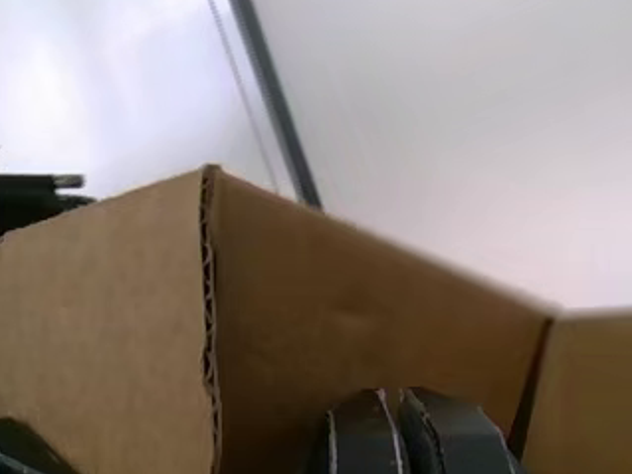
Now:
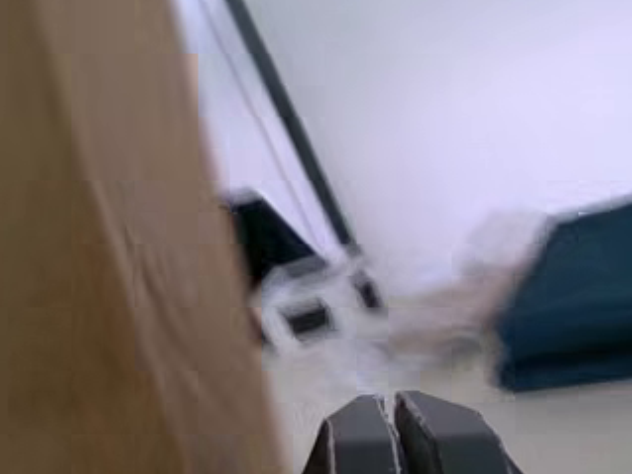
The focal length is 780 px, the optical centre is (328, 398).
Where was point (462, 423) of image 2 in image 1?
on the gripper
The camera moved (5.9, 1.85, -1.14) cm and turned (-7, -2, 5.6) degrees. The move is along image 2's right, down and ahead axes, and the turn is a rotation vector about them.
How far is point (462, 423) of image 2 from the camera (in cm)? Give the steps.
Same point in image 1: it moves with the camera, so can't triangulate
Depth ≈ 8.0 cm
